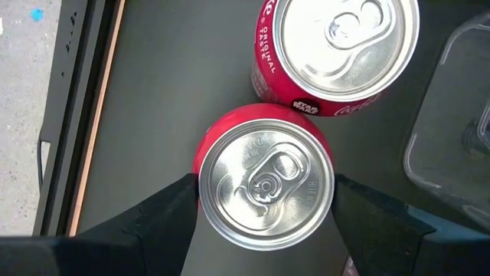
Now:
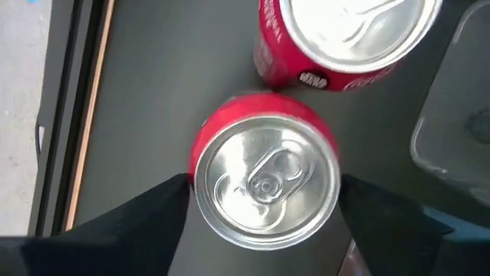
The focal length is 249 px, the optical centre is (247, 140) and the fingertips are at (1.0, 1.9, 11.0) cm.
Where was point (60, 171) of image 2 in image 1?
[64, 183]
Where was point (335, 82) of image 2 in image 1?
[326, 109]
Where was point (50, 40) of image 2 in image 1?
[56, 59]
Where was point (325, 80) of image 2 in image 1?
[316, 108]
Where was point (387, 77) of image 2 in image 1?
[373, 103]
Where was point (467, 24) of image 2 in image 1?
[454, 45]
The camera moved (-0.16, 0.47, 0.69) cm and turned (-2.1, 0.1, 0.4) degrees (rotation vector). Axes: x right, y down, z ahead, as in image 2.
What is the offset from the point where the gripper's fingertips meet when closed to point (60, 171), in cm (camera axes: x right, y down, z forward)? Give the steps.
Same point in image 1: (64, 183)
Lens distortion: small
With the camera's turn undone = (64, 183) rotated by (2.1, -0.1, -0.4) degrees = (65, 175)
Parallax in x = 65 - 60 = 5 px, too small to triangulate
Depth ≈ 20.1 cm
Right of the camera ≈ -15.3 cm
Down from the camera ≈ 2.5 cm
Offset = (right, down, depth) - fingertips = (-15.3, 2.5, 20.1) - (1.0, 1.9, 11.0) = (-16.3, 0.6, 9.1) cm
If I closed now, would that point be between the fingertips? no
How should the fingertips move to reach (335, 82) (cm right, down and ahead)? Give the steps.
Same point in image 1: (326, 109)
Lens distortion: small
With the camera's turn undone = (326, 109) rotated by (2.1, -0.1, -0.4) degrees = (326, 99)
Parallax in y = 99 - 82 = 17 px
Pixels from centre = 99 - 140 = -41 px
Depth = (focal length · move down - pixels from centre · move ahead) / parallax = (249 · 0.47 - (-41) · 0.69) / 17 = (117.03 - (-28.29)) / 17 = 145.32 / 17 = 8.5 cm
Right of the camera = (x - centre x) · depth / focal length = (335 - 247) · 8.5 / 249 = 3.0 cm
Down from the camera = (y - centre y) · depth / focal length = (82 - 140) · 8.5 / 249 = -2.0 cm
Offset = (right, down, depth) - fingertips = (3.0, -2.0, 8.5) - (1.0, 1.9, 11.0) = (2.0, -3.9, -2.5) cm
If I closed now, would that point be between the fingertips? no
